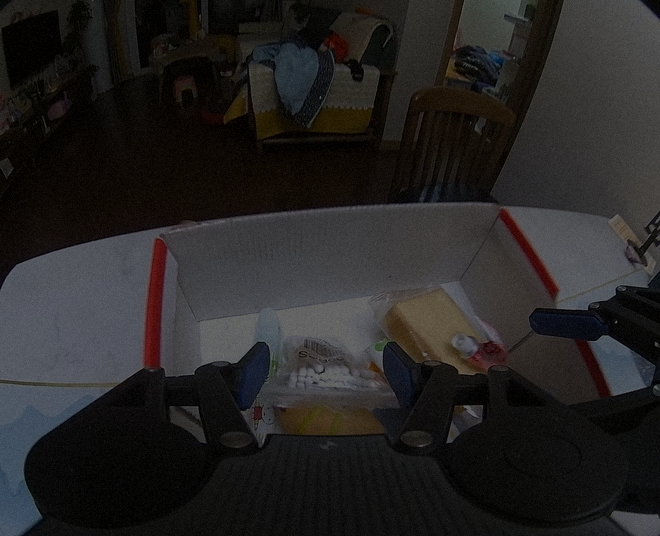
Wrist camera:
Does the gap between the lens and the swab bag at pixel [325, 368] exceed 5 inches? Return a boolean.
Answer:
True
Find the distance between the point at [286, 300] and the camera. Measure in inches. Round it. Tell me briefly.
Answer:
That's 11 inches.
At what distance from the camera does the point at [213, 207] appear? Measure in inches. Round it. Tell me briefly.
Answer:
It's 57 inches away.
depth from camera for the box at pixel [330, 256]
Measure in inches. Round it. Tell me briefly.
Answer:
I'd estimate 9 inches.
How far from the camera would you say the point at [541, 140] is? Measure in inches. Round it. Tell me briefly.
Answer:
30 inches.
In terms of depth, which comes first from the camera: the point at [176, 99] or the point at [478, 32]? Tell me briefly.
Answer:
The point at [176, 99] sits closer.
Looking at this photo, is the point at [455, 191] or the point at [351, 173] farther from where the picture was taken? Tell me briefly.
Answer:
I think the point at [351, 173].
